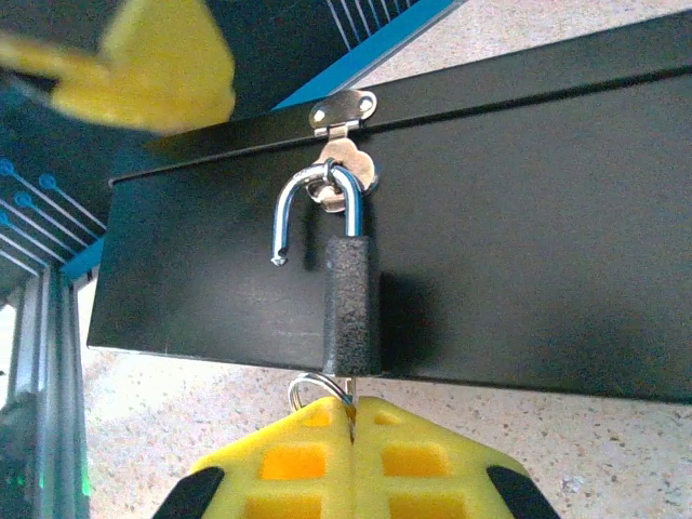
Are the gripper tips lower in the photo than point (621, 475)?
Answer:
no
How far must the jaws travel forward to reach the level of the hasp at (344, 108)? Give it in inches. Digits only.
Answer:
2.6
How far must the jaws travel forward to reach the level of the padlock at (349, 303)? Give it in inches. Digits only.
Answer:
0.3
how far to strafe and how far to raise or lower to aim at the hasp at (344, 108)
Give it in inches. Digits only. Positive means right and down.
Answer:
[-0.1, -2.3]
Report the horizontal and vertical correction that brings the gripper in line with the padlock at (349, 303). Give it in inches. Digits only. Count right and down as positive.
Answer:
[+0.0, -1.0]
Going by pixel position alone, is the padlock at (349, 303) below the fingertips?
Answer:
no
